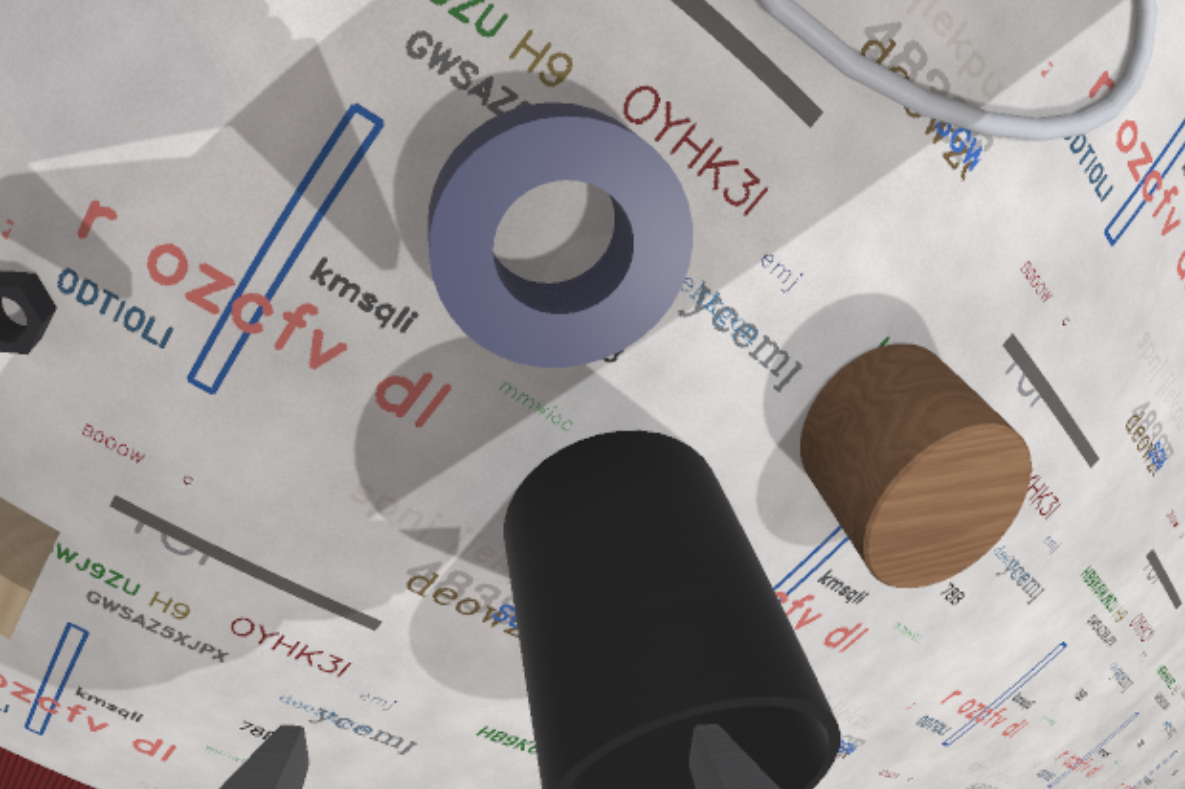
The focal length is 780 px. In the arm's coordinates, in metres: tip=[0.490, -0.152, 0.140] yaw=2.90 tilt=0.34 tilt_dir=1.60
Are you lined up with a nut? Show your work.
Nut: pixel (2, 322)
Going straight down, the gripper lands at: (460, 396)
Offset right in the picture ≈ -0.124 m
Offset up in the picture ≈ 0.034 m
Picture right, in the arm's axes = (cos(yaw), sin(yaw)) = (cos(2.90), sin(2.90)) = (-0.971, 0.239)
Picture up, in the arm's axes = (-sin(yaw), cos(yaw)) = (-0.239, -0.971)
Move = offset right * picture right + offset up * picture up = -0.124 * (-0.971, 0.239) + 0.034 * (-0.239, -0.971) = (0.112, -0.063) m
Goal = tip + move = (0.490, -0.152) + (0.112, -0.063) = (0.602, -0.215) m
Length of the move = sqrt(0.112^2 + (-0.063)^2) = 0.129 m
Lined up (within 0.02 m)? 0.129 >= 0.02, so no
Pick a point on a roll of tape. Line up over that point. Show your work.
Roll of tape: pixel (590, 297)
Going straight down, the gripper lands at: (460, 396)
Offset right in the picture ≈ 0.031 m
Offset up in the picture ≈ 0.034 m
Picture right, in the arm's axes = (cos(yaw), sin(yaw)) = (cos(2.90), sin(2.90)) = (-0.971, 0.239)
Picture up, in the arm's axes = (-sin(yaw), cos(yaw)) = (-0.239, -0.971)
Move = offset right * picture right + offset up * picture up = 0.031 * (-0.971, 0.239) + 0.034 * (-0.239, -0.971) = (-0.038, -0.026) m
Goal = tip + move = (0.490, -0.152) + (-0.038, -0.026) = (0.452, -0.178) m
Length of the move = sqrt((-0.038)^2 + (-0.026)^2) = 0.046 m
Lined up before the move (within 0.02 m)? 0.046 >= 0.02, so no
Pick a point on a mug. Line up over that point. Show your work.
Mug: pixel (649, 644)
Going straight down, the gripper lands at: (460, 396)
Offset right in the picture ≈ 0.034 m
Offset up in the picture ≈ -0.016 m
Picture right, in the arm's axes = (cos(yaw), sin(yaw)) = (cos(2.90), sin(2.90)) = (-0.971, 0.239)
Picture up, in the arm's axes = (-sin(yaw), cos(yaw)) = (-0.239, -0.971)
Move = offset right * picture right + offset up * picture up = 0.034 * (-0.971, 0.239) + (-0.016) * (-0.239, -0.971) = (-0.029, 0.024) m
Goal = tip + move = (0.490, -0.152) + (-0.029, 0.024) = (0.461, -0.128) m
Length of the move = sqrt((-0.029)^2 + 0.024^2) = 0.038 m
Lined up before the move (within 0.02 m)? 0.038 >= 0.02, so no
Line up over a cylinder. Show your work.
Cylinder: pixel (914, 464)
Going straight down, the gripper lands at: (460, 396)
Offset right in the picture ≈ 0.111 m
Offset up in the picture ≈ 0.002 m
Picture right, in the arm's axes = (cos(yaw), sin(yaw)) = (cos(2.90), sin(2.90)) = (-0.971, 0.239)
Picture up, in the arm's axes = (-sin(yaw), cos(yaw)) = (-0.239, -0.971)
Move = offset right * picture right + offset up * picture up = 0.111 * (-0.971, 0.239) + 0.002 * (-0.239, -0.971) = (-0.108, 0.025) m
Goal = tip + move = (0.490, -0.152) + (-0.108, 0.025) = (0.382, -0.127) m
Length of the move = sqrt((-0.108)^2 + 0.025^2) = 0.111 m
Lined up before the move (within 0.02 m)? 0.111 >= 0.02, so no
